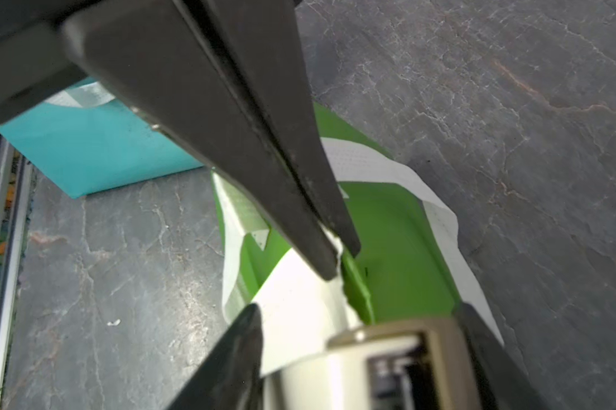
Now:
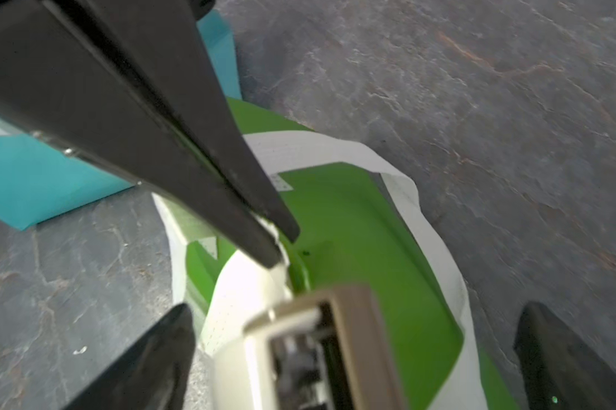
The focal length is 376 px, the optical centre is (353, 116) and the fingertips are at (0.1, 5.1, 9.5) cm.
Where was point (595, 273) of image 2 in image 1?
out of view
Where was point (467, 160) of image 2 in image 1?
[514, 193]
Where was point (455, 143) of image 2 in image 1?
[503, 173]
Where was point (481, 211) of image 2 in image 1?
[525, 248]
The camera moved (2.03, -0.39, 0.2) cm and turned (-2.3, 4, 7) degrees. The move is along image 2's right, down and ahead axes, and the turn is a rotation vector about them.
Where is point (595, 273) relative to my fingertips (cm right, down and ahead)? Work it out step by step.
Same point in image 1: out of view, so can't triangulate
Depth by eye ≈ 27.7 cm
Right of the camera ≈ 17.8 cm
Down from the camera ≈ 10.9 cm
Offset = (right, down, depth) - fingertips = (17.8, 10.9, 27.7) - (0.1, 5.1, 9.5) = (17.7, 5.8, 18.2) cm
Is that point where the fingertips would close? no
